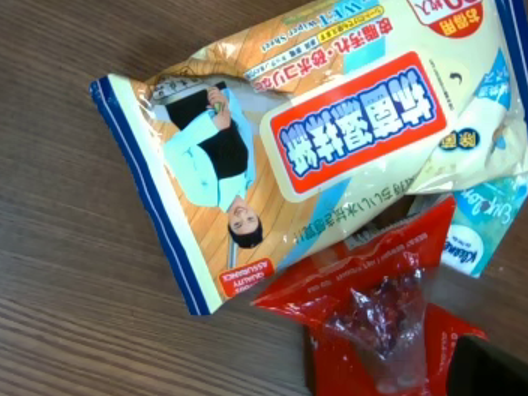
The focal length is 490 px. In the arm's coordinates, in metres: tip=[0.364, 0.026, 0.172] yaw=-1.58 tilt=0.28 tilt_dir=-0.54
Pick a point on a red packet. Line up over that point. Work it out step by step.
Red packet: pixel (386, 339)
Where the gripper would land: (160, 195)
Error right in the picture ≈ 0.112 m
Error up in the picture ≈ -0.071 m
Picture right, in the arm's axes = (cos(yaw), sin(yaw)) = (cos(-1.58), sin(-1.58)) = (-0.009, -1.000)
Picture up, in the arm's axes = (-sin(yaw), cos(yaw)) = (1.000, -0.009)
Move = error right · picture right + error up · picture up = 0.112 · (-0.009, -1.000) + (-0.071) · (1.000, -0.009) = (-0.072, -0.111) m
Goal = tip + move = (0.364, 0.026) + (-0.072, -0.111) = (0.292, -0.085) m
Length of the move = √((-0.072)² + (-0.111)²) = 0.132 m
Lined up before the move (within 0.02 m)? 0.132 ≥ 0.02, so no
